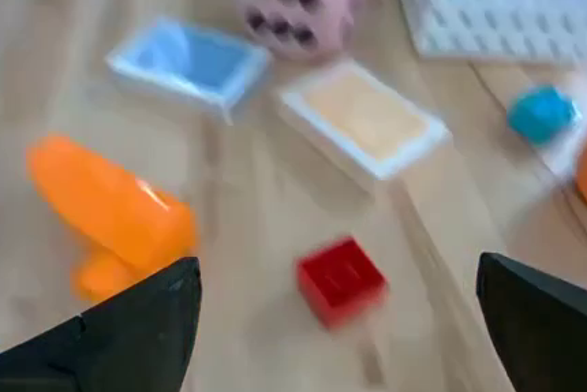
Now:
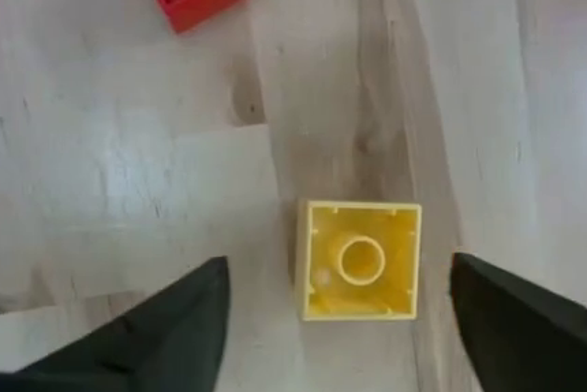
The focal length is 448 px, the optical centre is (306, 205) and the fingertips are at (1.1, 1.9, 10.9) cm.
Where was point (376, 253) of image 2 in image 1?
out of view
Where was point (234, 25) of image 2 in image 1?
[360, 327]
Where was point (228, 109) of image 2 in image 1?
[361, 378]
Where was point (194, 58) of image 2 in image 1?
[337, 346]
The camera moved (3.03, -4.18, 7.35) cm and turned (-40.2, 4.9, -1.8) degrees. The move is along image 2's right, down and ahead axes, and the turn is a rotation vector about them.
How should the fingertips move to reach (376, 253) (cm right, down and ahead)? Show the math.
Same point in image 1: out of view, so can't triangulate
Estimated depth ≈ 12.7 cm
Right of the camera = (x - centre x) · depth / focal length = (376 - 306) · 12.7 / 448 = 2.0 cm
Down from the camera = (y - centre y) · depth / focal length = (253 - 205) · 12.7 / 448 = 1.4 cm
From the fingertips = (right, down, depth) - fingertips = (2.0, 1.4, 12.7) - (1.1, 1.9, 10.9) = (0.9, -0.5, 1.8) cm
Is that point where the fingertips would close? no
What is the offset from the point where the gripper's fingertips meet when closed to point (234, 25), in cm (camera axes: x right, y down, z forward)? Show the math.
Same point in image 1: (360, 327)
Lens distortion: small
Corrected for the turn = (360, 327) rotated by (40.2, -4.9, 1.8) degrees = (323, -2)
Disparity in x = 323 - 234 = 89 px
Pixels from centre = 323 - 306 = 17 px
Depth = (focal length · move right - pixels from centre · move ahead) / disparity = (448 · 3.03 - 17 · 7.35) / 89 = (1357.44 - 124.95) / 89 = 1232.49 / 89 = 13.8 cm
Right of the camera = (x - centre x) · depth / focal length = (234 - 306) · 13.8 / 448 = -2.2 cm
Down from the camera = (y - centre y) · depth / focal length = (25 - 205) · 13.8 / 448 = -5.5 cm
From the fingertips = (right, down, depth) - fingertips = (-2.2, -5.5, 13.8) - (1.1, 1.9, 10.9) = (-3.3, -7.4, 2.9) cm
Is that point where the fingertips would close? no
